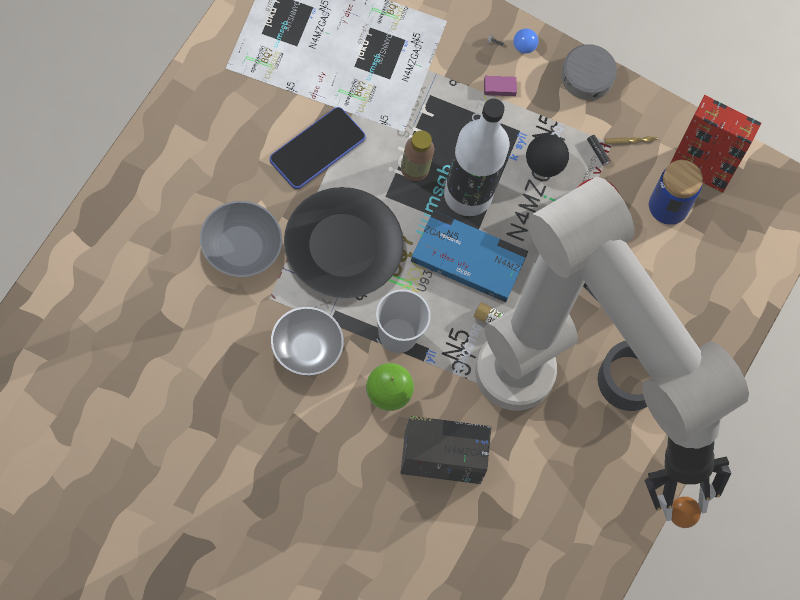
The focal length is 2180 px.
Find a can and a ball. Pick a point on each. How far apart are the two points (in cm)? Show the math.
Can: pixel (588, 72), depth ≈ 341.8 cm
Ball: pixel (685, 512), depth ≈ 290.8 cm
Offset across the image ≈ 64.7 cm
Depth offset = 341.8 - 290.8 = 51.0 cm
Distance = √(offset across the image² + depth offset²) = √(64.7² + 51.0²) = 82.4 cm
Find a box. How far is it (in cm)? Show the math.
Position in the image: (469, 256)
Edges: (422, 235), (516, 276)
Size in the image = √((516 - 422)² + (276 - 235)²) = 103 px
True size ≈ 15.6 cm
Depth = focal length · true size / size in the image = 2180 · 15.6 / 103 = 330.2 cm
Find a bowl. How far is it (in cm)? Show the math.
Position in the image: (307, 341)
Edges: (282, 316), (331, 365)
Size in the image = √((331 - 282)² + (365 - 316)²) = 69 px
True size ≈ 10.5 cm
Depth = focal length · true size / size in the image = 2180 · 10.5 / 69 = 331.7 cm
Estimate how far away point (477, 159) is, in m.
3.17
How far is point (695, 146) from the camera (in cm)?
331.9
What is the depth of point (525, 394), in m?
3.21
